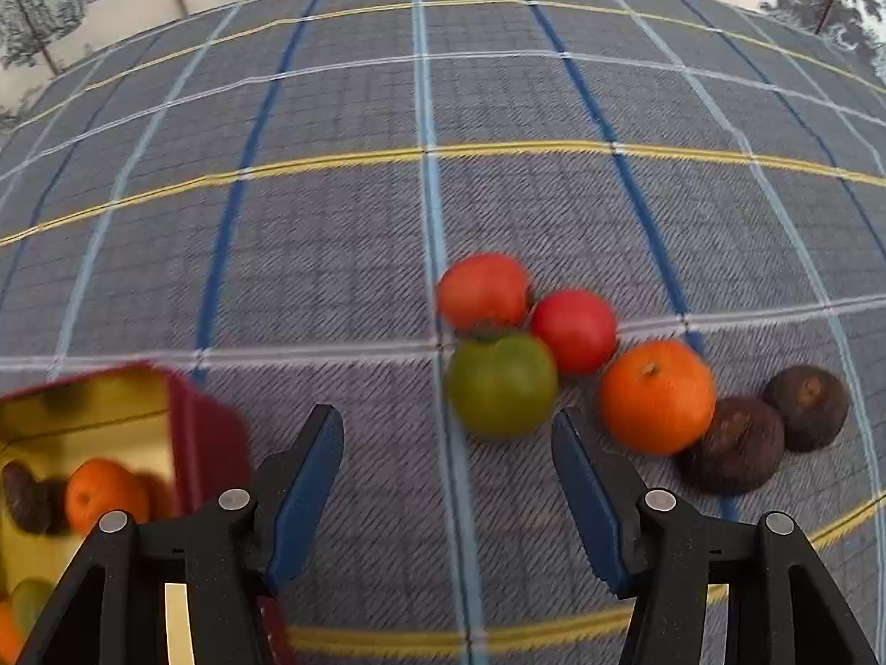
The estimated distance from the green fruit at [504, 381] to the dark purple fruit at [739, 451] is 9 centimeters.
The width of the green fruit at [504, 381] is 3 centimeters.
